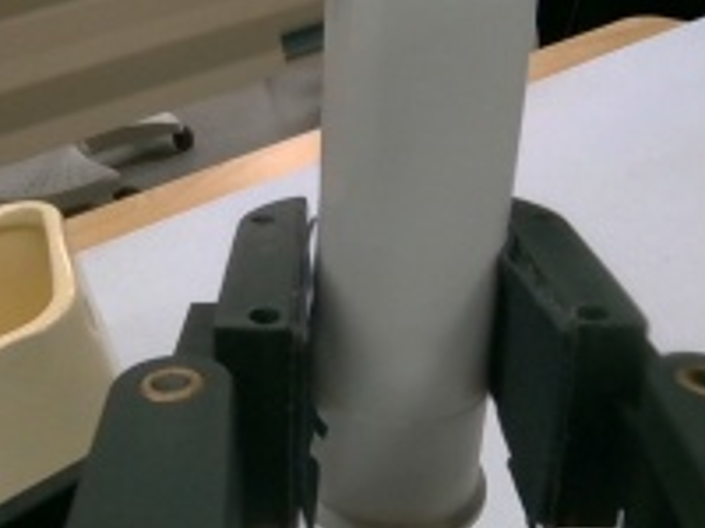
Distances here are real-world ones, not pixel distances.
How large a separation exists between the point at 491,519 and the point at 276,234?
0.178 m

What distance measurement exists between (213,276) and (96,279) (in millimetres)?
67

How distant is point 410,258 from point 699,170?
0.373m

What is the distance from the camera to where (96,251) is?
1.404 ft

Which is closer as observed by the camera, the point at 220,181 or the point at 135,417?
the point at 135,417

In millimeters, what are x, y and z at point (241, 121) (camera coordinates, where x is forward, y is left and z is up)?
(2205, 327, 418)

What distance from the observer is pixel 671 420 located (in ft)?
0.219

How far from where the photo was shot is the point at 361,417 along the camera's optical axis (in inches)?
3.77

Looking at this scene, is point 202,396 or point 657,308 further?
point 657,308

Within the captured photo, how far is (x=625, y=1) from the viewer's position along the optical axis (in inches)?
58.30

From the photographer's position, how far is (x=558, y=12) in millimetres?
1521

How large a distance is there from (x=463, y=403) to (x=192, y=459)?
4.4 centimetres

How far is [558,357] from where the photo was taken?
0.253ft

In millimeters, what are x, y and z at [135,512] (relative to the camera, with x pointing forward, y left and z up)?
(55, 16, -18)

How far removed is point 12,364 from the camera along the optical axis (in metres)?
0.171

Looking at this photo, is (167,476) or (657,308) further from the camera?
(657,308)

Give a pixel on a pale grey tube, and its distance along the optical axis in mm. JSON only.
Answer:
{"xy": [424, 149], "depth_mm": 85}

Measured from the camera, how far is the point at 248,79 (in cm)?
155.1
